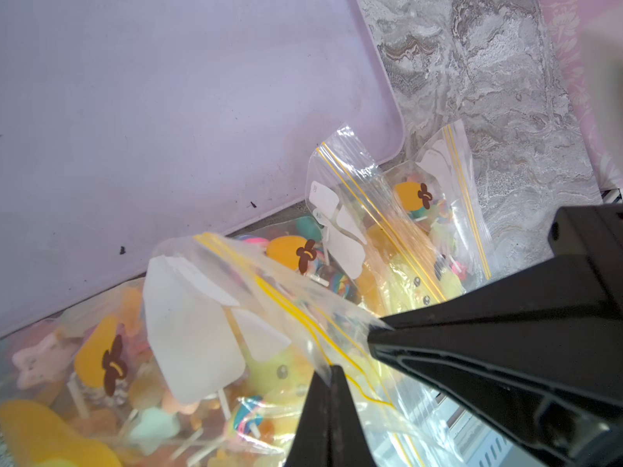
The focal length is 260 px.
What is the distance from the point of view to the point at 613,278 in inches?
2.91

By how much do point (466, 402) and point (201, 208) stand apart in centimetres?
19.0

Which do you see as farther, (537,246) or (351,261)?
(537,246)

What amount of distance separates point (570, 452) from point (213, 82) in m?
0.270

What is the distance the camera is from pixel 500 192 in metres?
0.330

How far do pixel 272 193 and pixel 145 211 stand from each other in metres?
0.088

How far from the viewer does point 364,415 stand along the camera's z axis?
0.405 ft

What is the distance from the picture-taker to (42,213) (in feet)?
0.550

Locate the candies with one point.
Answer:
(100, 356)

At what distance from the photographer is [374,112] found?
0.856 feet

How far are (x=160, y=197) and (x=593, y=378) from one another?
0.225 m

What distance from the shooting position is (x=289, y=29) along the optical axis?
0.766 feet

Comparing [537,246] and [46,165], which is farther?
[537,246]

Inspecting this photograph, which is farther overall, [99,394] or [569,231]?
[99,394]

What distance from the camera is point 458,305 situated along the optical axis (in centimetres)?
9.5

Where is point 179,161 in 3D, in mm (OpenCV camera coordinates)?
(-94, -49, 196)

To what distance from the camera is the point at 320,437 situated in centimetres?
6.4

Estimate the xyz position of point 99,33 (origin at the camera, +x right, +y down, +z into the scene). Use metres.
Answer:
(-0.141, -0.126, 0.184)
